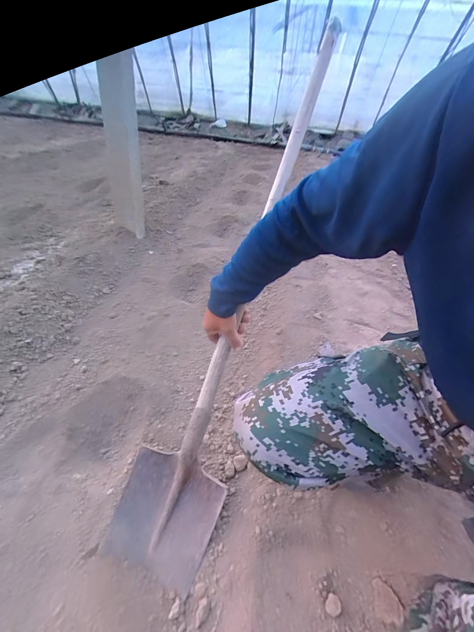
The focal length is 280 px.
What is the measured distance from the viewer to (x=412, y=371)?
41.9cm

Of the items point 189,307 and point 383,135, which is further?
point 189,307

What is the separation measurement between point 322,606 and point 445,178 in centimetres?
65.2

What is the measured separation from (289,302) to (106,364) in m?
0.705

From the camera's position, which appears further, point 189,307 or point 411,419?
point 189,307

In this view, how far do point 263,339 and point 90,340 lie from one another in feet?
2.029

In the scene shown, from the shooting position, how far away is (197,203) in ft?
6.943

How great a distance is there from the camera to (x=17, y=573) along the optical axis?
20.51 inches

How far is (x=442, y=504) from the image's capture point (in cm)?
61.3

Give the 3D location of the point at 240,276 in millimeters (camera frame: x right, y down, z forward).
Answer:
(6, -73, 511)

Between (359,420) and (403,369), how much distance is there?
0.113 m

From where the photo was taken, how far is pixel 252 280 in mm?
512

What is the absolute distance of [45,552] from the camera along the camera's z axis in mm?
545

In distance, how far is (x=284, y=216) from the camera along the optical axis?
443 mm

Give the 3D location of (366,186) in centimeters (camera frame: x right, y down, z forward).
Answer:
(14.1, -14.0, 30.3)

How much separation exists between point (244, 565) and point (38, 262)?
1.433m

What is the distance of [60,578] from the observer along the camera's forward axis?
0.515 m

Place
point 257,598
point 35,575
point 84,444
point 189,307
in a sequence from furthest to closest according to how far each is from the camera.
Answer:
point 189,307 → point 84,444 → point 35,575 → point 257,598

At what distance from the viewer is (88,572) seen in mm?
521

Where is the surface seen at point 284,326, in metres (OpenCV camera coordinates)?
(0.167, 0.037, 0.990)

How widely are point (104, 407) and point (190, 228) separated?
1.299 m

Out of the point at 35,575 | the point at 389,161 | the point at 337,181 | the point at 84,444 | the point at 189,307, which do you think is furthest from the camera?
the point at 189,307

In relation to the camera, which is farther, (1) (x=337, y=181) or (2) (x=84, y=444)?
(2) (x=84, y=444)
